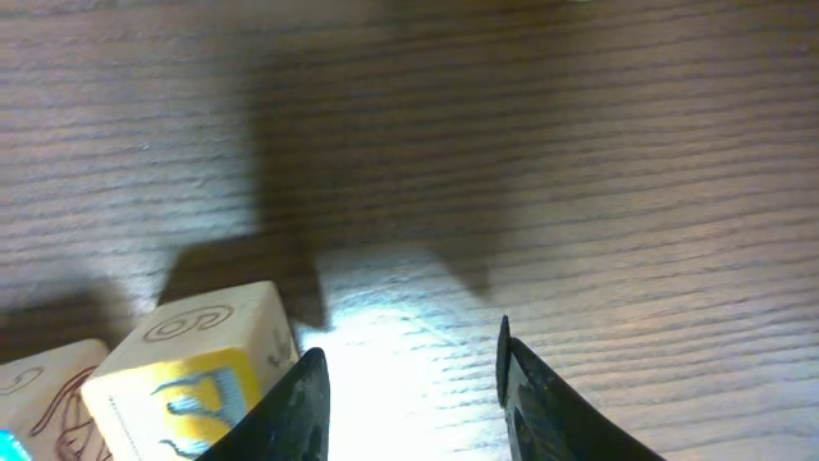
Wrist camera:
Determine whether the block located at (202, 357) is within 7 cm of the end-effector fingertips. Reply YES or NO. YES
